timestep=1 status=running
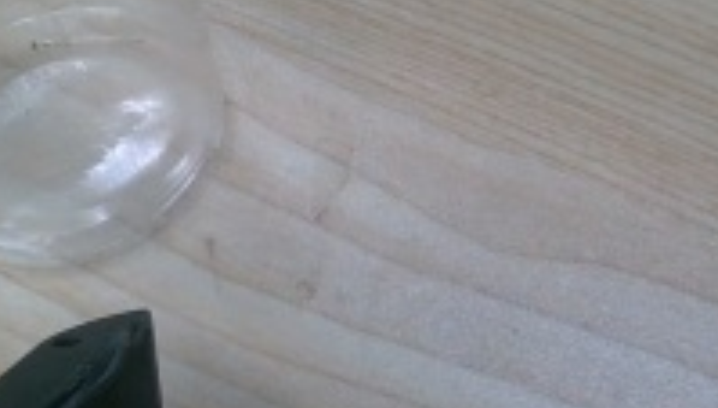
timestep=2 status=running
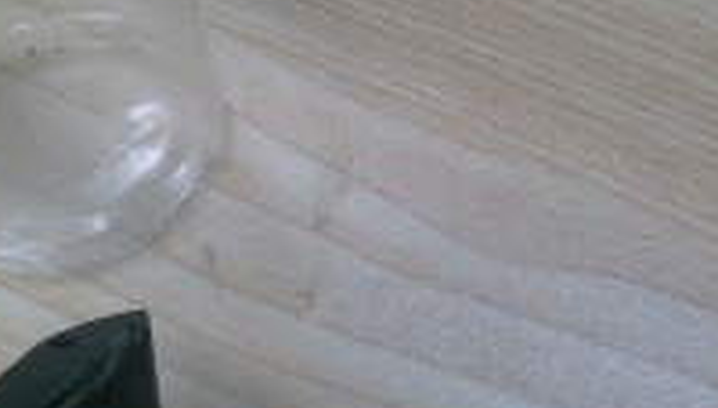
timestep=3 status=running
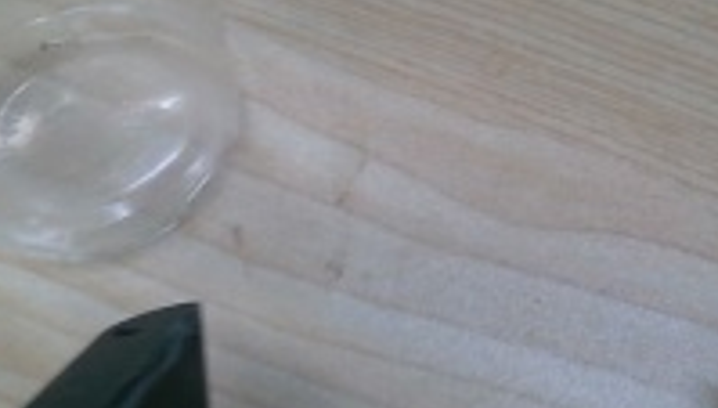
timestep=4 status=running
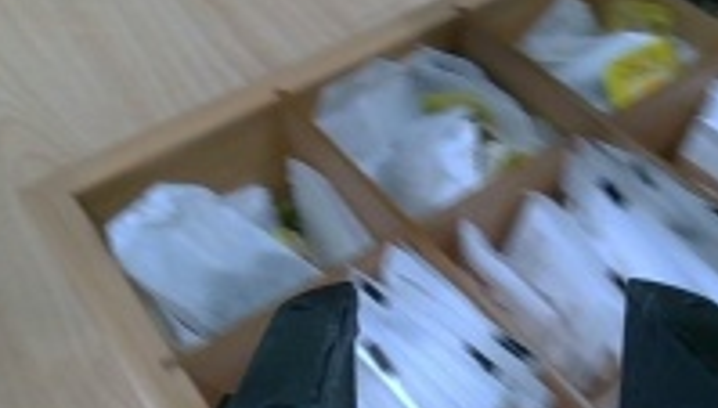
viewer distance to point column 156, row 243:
22.0 cm.
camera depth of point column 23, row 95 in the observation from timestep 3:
13.9 cm.
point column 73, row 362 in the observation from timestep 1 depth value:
7.4 cm.
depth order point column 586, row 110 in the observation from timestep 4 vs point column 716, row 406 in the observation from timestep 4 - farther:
Point column 586, row 110 in the observation from timestep 4.
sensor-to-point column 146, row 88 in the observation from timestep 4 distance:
37.5 cm.
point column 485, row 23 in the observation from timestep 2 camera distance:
14.1 cm.
